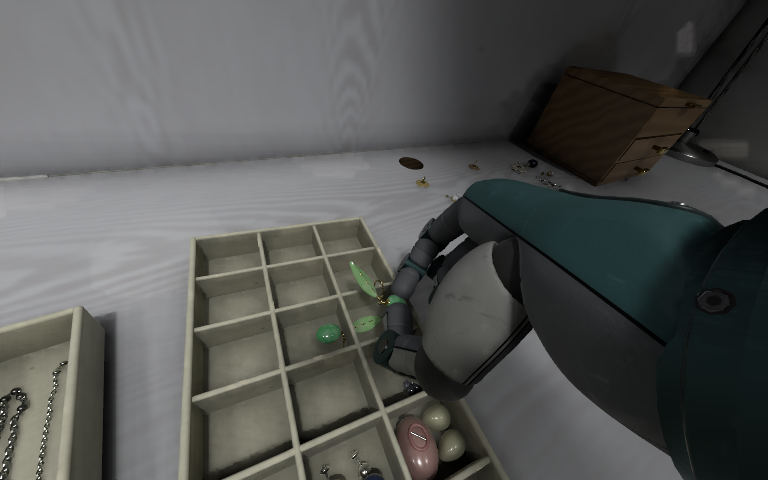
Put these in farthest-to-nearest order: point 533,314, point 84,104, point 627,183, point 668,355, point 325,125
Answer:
point 627,183, point 325,125, point 84,104, point 533,314, point 668,355

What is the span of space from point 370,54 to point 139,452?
0.35 metres

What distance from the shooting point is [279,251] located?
0.709 ft

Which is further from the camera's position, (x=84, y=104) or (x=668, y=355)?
(x=84, y=104)

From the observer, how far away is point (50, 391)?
0.13m

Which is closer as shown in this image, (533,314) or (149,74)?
(533,314)

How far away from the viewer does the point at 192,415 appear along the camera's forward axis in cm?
11.8

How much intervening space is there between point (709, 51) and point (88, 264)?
3.957 feet

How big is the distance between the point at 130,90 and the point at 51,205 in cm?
10.7

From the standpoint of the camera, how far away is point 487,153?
45.3cm

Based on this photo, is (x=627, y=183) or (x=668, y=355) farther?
(x=627, y=183)

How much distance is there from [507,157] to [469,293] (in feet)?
1.44

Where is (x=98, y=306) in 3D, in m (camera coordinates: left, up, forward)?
(0.168, -0.039, 0.165)

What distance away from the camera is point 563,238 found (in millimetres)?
65

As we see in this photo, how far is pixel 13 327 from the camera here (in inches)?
5.01

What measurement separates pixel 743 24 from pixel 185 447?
1.18m

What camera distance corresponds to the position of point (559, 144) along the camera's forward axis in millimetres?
462

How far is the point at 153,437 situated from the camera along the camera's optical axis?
0.417 feet

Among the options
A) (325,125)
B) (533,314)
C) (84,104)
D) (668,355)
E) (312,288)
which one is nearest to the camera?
(668,355)

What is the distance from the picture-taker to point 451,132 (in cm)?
43.7

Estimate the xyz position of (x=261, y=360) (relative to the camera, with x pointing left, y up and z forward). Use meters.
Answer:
(0.068, -0.067, 0.156)

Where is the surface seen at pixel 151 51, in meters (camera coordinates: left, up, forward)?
(0.181, 0.147, 0.217)

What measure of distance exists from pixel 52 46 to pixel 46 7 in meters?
0.02
